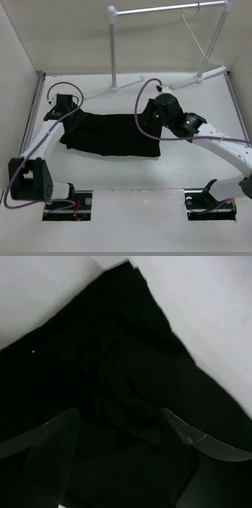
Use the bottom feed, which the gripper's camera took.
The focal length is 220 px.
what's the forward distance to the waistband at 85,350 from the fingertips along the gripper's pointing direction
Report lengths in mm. 77
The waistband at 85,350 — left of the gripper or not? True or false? true
